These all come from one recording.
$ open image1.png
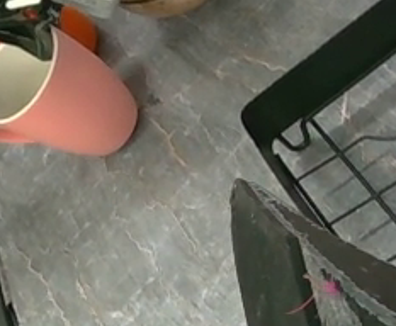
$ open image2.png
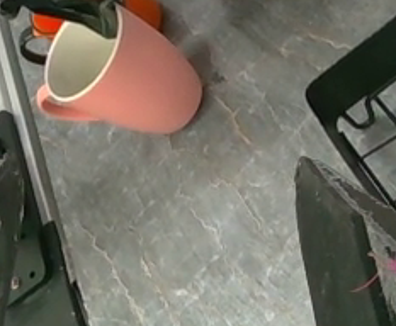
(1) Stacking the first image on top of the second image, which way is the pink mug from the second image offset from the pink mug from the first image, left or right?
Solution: right
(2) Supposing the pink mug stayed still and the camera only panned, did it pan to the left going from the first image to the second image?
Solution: yes
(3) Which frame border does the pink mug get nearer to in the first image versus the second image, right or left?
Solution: left
